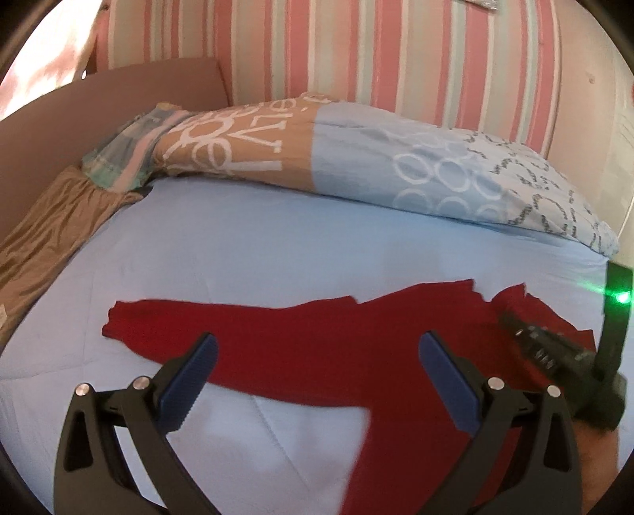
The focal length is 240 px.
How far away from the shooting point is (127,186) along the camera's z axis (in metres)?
0.616

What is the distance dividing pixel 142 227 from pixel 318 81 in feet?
4.184

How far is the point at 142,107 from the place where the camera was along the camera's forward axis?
0.746 m

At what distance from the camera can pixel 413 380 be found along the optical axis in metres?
0.232

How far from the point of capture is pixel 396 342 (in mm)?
274

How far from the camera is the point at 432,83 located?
1001 millimetres

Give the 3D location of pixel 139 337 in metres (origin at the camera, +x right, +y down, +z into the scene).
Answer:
(-0.247, 0.108, 0.260)

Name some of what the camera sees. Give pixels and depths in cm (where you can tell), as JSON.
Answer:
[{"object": "light-blue bedsheet", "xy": [277, 253], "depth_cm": 41.4}, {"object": "green light", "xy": [622, 297]}, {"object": "patterned duvet", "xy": [356, 166], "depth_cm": 51.3}]

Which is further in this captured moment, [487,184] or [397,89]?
[397,89]

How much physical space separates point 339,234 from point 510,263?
378 millimetres

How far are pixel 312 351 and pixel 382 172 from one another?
1.346 feet

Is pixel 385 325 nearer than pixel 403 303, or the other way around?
pixel 385 325

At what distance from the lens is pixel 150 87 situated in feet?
2.474

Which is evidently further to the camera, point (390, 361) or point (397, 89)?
point (397, 89)

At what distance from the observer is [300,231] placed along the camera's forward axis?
0.466m

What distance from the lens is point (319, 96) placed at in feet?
3.520

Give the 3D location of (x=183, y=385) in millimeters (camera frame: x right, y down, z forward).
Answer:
(-51, 48, 74)

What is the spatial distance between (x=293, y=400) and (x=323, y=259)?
23.7 cm
